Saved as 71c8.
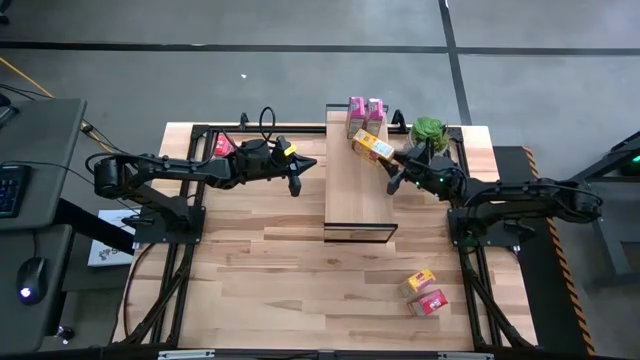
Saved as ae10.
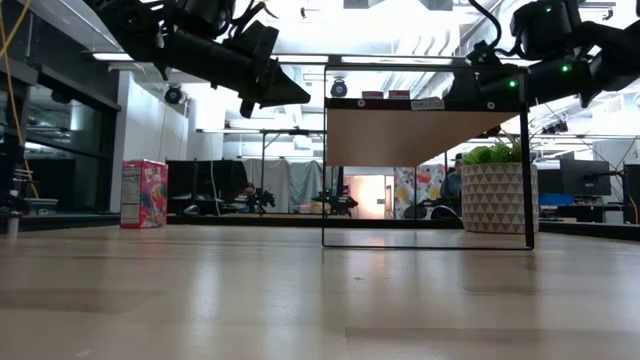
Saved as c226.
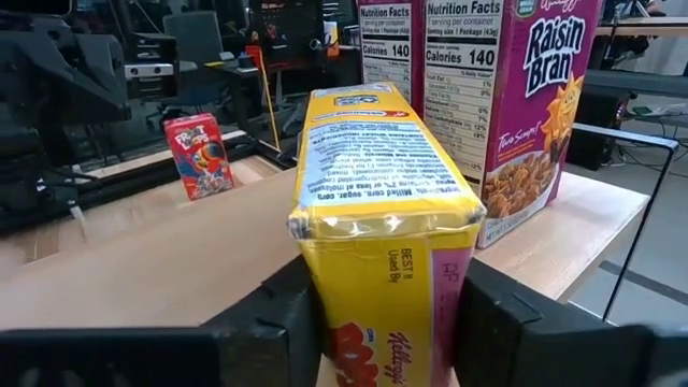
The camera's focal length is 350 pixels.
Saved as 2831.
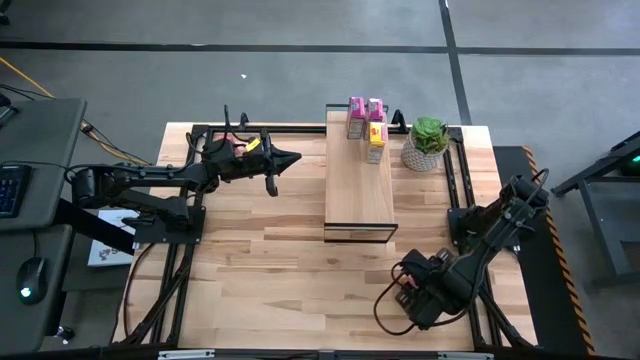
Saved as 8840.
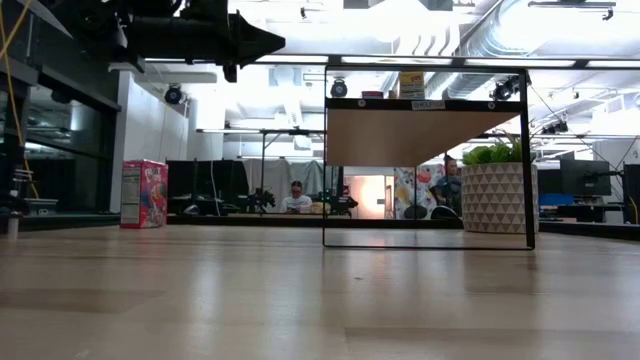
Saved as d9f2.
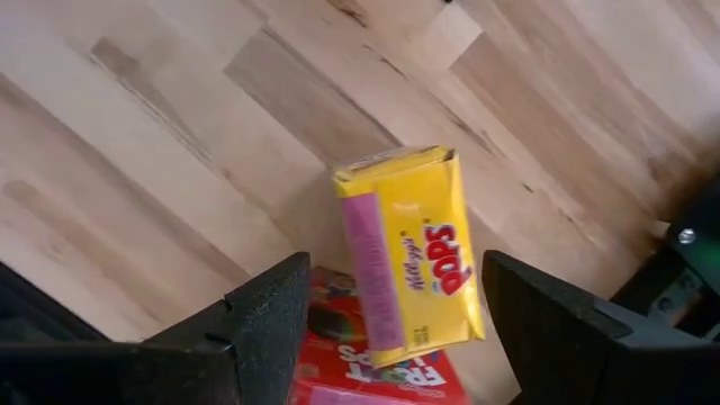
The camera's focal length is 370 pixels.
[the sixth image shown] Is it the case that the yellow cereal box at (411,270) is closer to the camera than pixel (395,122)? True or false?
True
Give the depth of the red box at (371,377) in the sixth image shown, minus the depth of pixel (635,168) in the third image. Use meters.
-2.107 m
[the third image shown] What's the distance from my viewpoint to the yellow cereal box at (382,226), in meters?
About 0.067 m
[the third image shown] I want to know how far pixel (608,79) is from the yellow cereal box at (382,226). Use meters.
About 2.720 m
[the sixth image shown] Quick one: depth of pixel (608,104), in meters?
About 0.241 m
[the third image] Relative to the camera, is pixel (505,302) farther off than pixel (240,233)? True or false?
False
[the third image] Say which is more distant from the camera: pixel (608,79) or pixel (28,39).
Pixel (608,79)
